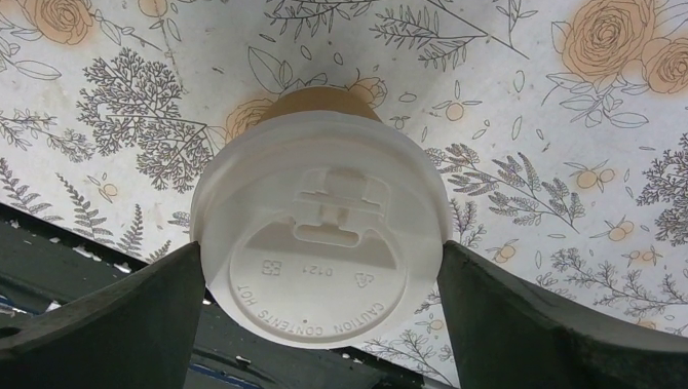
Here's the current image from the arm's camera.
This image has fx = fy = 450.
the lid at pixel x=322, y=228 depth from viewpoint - 13.8 centimetres
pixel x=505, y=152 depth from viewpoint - 24.1 centimetres
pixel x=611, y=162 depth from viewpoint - 24.9 centimetres
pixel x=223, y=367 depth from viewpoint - 30.9 centimetres
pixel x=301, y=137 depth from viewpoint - 12.8 centimetres
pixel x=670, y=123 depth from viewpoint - 23.9 centimetres
